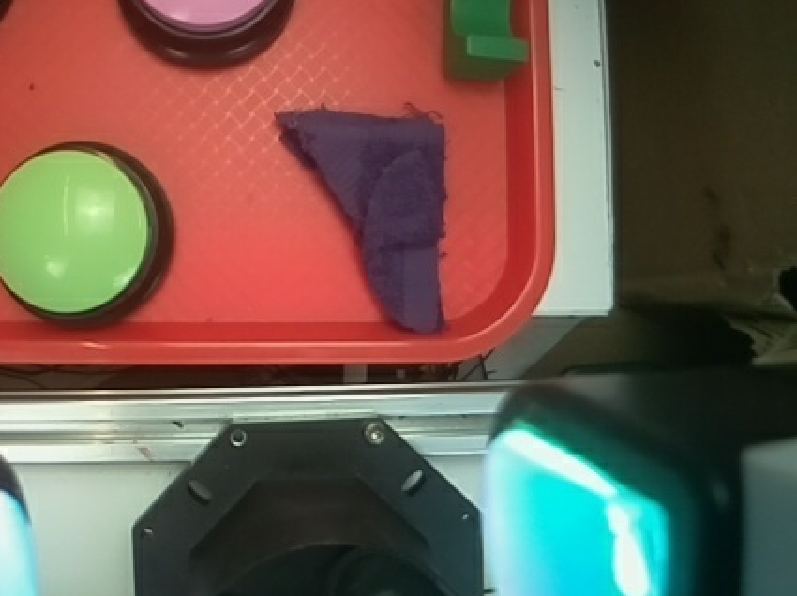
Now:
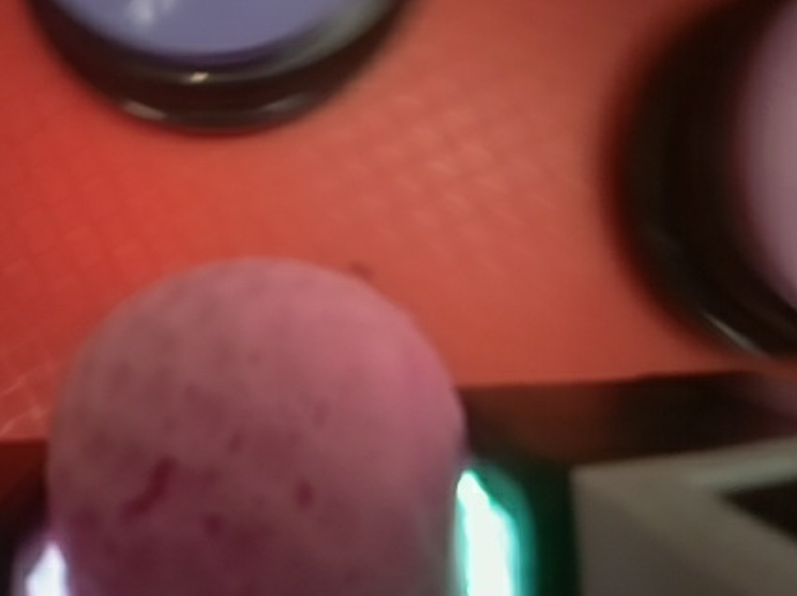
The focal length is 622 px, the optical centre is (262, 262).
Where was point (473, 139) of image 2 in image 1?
[79, 25]
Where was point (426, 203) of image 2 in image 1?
[66, 60]
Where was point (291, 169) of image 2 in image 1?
out of view
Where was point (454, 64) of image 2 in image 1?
out of view
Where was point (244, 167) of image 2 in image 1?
out of view
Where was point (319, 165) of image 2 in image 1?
[11, 60]
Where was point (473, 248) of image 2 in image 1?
[94, 73]
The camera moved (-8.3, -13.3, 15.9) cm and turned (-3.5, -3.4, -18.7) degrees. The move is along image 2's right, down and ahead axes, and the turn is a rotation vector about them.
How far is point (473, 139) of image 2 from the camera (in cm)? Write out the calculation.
In image 1: (79, 25)
Lens distortion: small
With the camera's turn undone = (79, 25) rotated by (3.5, 3.4, 18.7) degrees = (206, -57)
Disparity in x = 206 - 473 = -267 px
Pixels from centre = 206 - 262 = -56 px
Depth = (focal length * move right - pixels from centre * move ahead) / disparity = (622 * (-8.3) - (-56) * 15.9) / (-267) = (-5162.6 - (-890.4)) / (-267) = -4272.2 / (-267) = 16.0 cm
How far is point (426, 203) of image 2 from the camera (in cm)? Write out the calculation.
In image 1: (66, 60)
Lens distortion: small
With the camera's turn undone = (66, 60) rotated by (3.5, 3.4, 18.7) degrees = (182, -27)
Disparity in x = 182 - 426 = -244 px
Pixels from centre = 182 - 262 = -80 px
Depth = (focal length * move right - pixels from centre * move ahead) / disparity = (622 * (-8.3) - (-80) * 15.9) / (-244) = (-5162.6 - (-1272)) / (-244) = -3890.6 / (-244) = 15.9 cm
